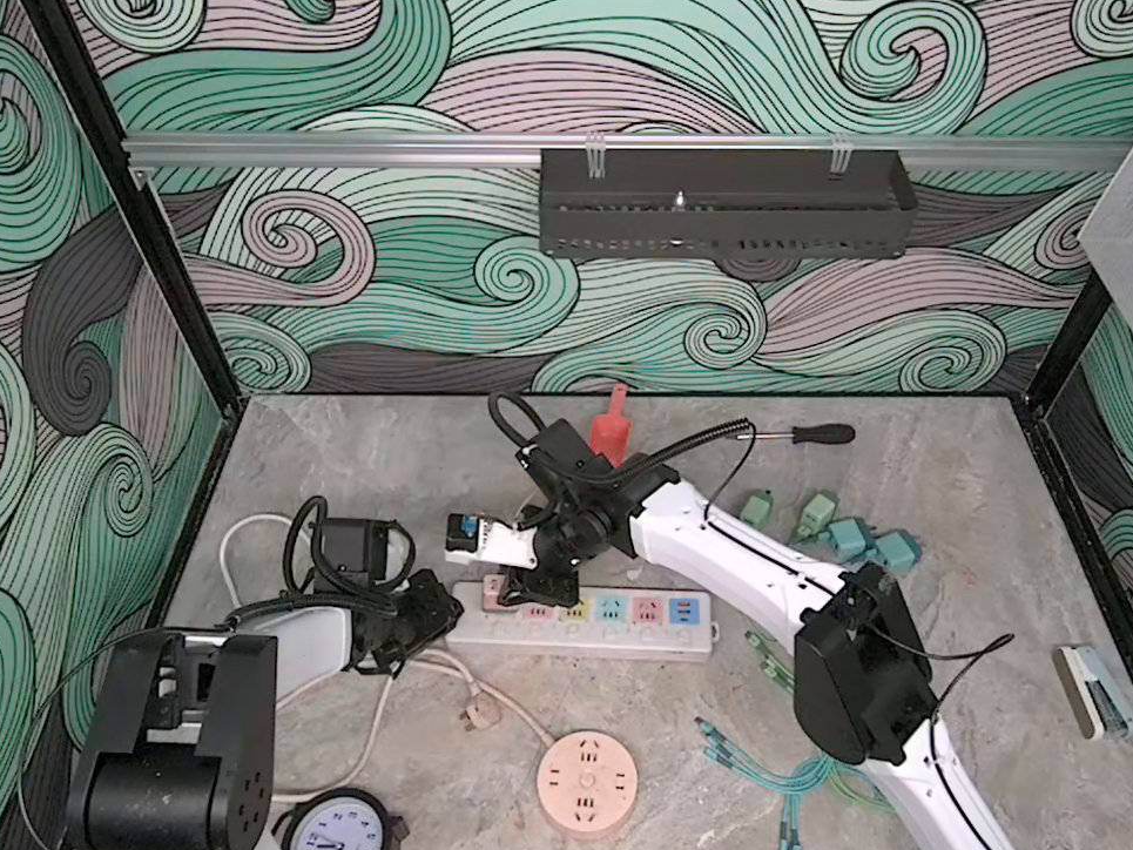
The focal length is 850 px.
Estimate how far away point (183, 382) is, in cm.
116.1
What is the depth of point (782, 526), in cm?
109.6
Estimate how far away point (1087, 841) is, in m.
0.846
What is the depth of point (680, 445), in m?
0.671
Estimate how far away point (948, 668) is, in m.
0.966
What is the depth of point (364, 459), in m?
1.166
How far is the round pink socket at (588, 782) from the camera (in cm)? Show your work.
Actual size ≈ 10.4 cm
Edge pixels: (550, 819), (626, 744)
Apparent size = sqrt((626 - 550)^2 + (819 - 744)^2) = 107 px
Distance from the camera = focal length * actual size / apparent size = 850 * 10.4 / 107 = 82.6 cm
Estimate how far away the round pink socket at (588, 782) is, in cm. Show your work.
Actual size ≈ 10.4 cm
Edge pixels: (550, 744), (626, 819)
Apparent size = sqrt((626 - 550)^2 + (819 - 744)^2) = 107 px
Distance from the camera = focal length * actual size / apparent size = 850 * 10.4 / 107 = 82.6 cm
